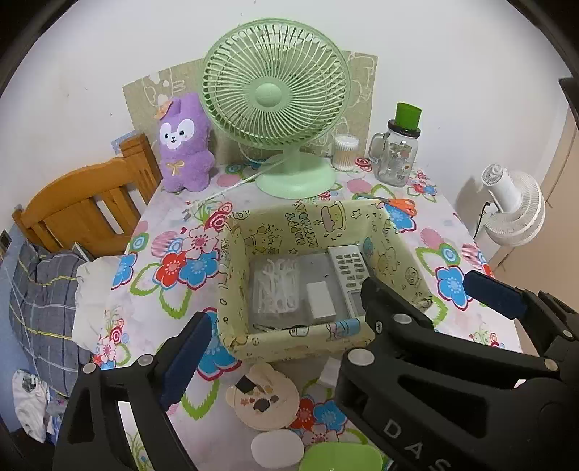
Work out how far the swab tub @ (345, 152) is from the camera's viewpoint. 0.453 m
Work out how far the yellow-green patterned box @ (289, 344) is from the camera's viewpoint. 0.168 m
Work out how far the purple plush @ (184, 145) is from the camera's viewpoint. 0.382 m
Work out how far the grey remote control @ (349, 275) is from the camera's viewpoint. 0.279 m
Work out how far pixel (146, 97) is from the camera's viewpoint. 0.342 m
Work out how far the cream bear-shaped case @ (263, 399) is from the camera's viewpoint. 0.206 m
